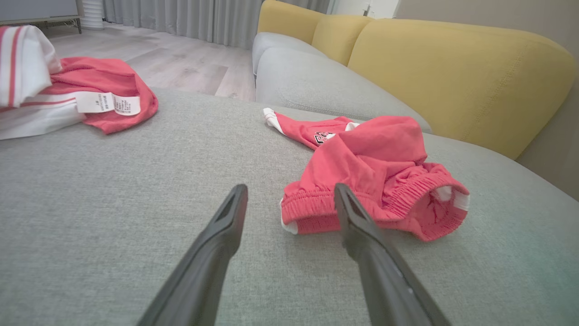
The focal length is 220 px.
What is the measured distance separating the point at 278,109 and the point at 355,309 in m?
0.345

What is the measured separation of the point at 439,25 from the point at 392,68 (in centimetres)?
24.1

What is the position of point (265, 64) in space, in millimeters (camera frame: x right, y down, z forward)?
(-130, -575, 1164)

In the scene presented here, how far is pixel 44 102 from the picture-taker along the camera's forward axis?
8.44 inches

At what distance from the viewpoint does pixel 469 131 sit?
2.280ft

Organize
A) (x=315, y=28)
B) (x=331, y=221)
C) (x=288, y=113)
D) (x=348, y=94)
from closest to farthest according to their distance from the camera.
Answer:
1. (x=331, y=221)
2. (x=288, y=113)
3. (x=348, y=94)
4. (x=315, y=28)

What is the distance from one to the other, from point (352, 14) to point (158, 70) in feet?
6.562

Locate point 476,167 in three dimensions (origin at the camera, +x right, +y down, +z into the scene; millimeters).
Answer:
(327, -11, 380)

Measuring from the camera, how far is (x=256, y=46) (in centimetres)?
197.1

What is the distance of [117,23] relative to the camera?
285.9 centimetres

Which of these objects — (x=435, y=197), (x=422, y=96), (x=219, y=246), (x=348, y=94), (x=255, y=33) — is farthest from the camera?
(x=255, y=33)

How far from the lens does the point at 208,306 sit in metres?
0.062

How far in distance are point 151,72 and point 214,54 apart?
3.706 feet

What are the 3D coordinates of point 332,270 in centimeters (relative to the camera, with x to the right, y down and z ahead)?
(3.1, 7.3, 16.5)

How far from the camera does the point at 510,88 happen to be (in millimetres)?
605

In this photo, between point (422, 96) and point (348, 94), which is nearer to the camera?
point (348, 94)

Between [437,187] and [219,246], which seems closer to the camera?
[219,246]

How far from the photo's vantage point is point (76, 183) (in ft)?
0.558

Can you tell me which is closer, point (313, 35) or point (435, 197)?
point (435, 197)

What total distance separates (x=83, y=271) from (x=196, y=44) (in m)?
3.332

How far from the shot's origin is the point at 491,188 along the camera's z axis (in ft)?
1.061

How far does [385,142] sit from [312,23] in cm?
274.5

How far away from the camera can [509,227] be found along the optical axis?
256 mm
